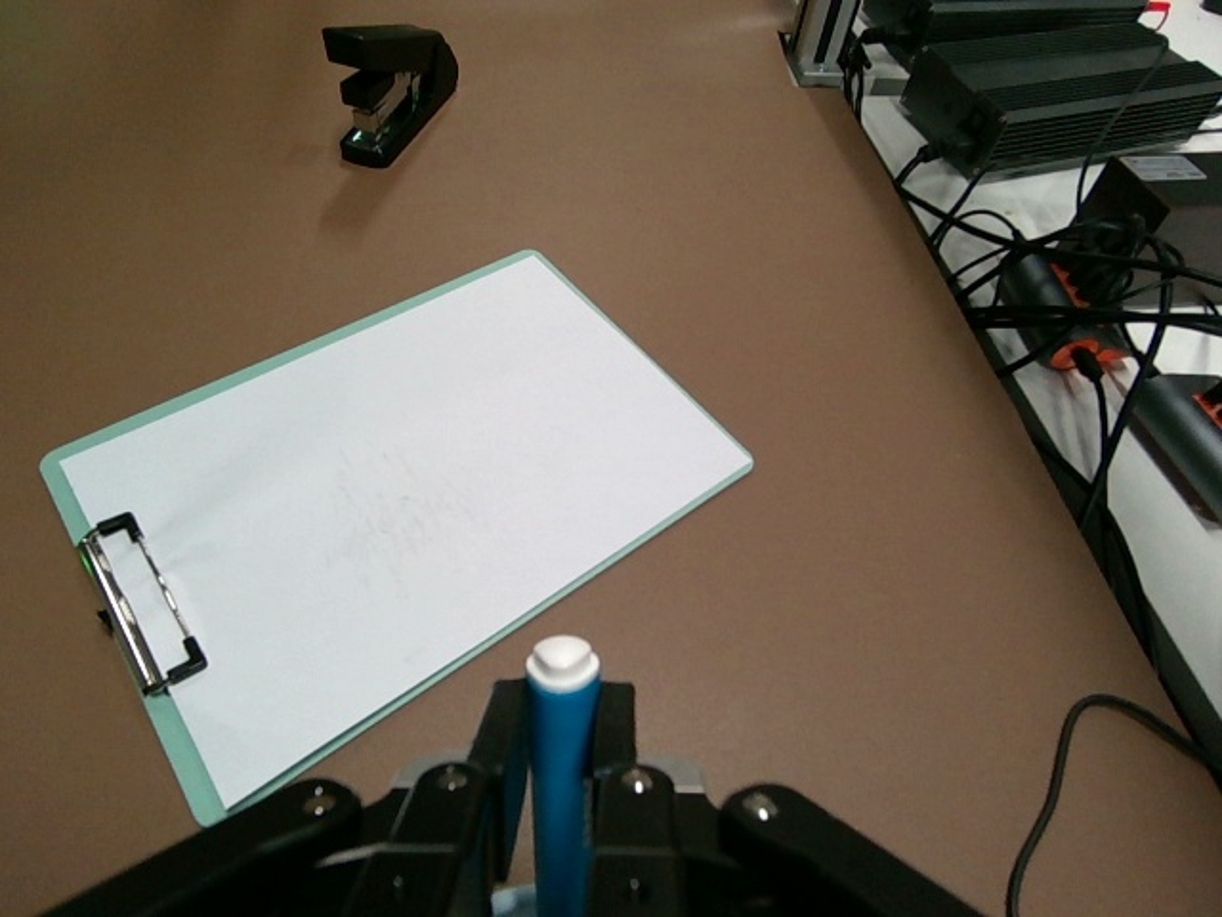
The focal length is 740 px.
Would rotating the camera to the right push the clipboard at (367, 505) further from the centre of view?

yes

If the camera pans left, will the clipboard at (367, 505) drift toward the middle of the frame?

yes

